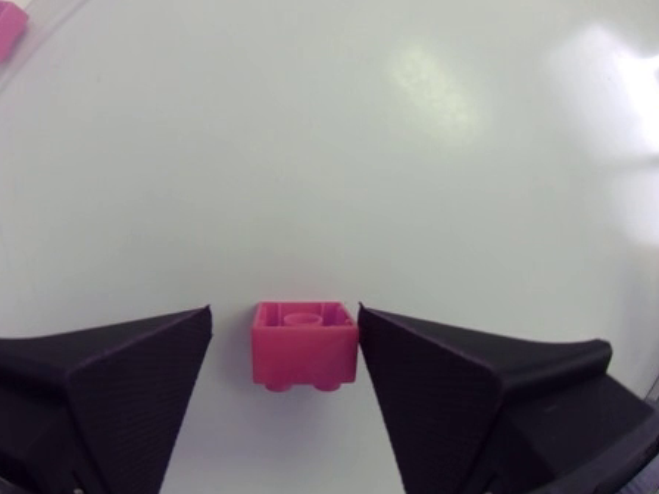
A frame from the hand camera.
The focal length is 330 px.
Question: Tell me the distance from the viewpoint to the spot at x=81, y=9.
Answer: 100 millimeters

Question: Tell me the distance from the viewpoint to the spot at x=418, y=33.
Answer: 124 millimeters

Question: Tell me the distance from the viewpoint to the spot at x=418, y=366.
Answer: 69 millimeters

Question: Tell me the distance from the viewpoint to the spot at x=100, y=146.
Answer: 109 millimeters

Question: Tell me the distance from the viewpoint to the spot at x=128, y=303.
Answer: 116 millimeters

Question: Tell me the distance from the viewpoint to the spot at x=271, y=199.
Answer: 121 millimeters

